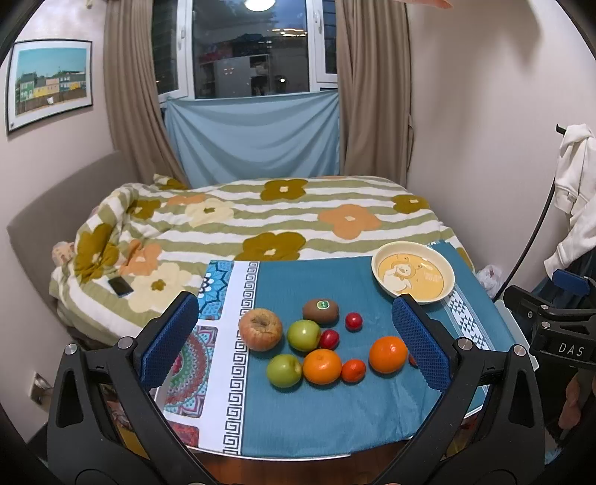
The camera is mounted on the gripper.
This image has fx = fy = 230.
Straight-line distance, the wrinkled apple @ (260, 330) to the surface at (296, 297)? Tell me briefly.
Taking depth into account, the wrinkled apple @ (260, 330) and the surface at (296, 297) are 14.1 centimeters apart.

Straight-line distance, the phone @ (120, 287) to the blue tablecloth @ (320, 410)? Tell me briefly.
Taking depth into account, the phone @ (120, 287) and the blue tablecloth @ (320, 410) are 83.2 centimeters apart.

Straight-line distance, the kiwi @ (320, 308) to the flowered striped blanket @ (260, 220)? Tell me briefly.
Taking depth into account, the kiwi @ (320, 308) and the flowered striped blanket @ (260, 220) are 75.0 centimeters apart.

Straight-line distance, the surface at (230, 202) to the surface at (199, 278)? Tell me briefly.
Taking depth into account, the surface at (230, 202) and the surface at (199, 278) are 56.6 centimeters apart.

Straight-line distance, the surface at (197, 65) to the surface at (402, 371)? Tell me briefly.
Taking depth into account, the surface at (197, 65) and the surface at (402, 371) are 192.5 centimeters apart.

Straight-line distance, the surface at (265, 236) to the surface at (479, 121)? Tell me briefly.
Taking depth into account, the surface at (265, 236) and the surface at (479, 121) are 115.2 centimeters apart.

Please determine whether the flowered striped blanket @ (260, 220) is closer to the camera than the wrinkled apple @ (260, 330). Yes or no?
no

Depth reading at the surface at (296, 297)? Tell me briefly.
From the viewpoint of this photo, the surface at (296, 297) is 44.7 centimeters away.

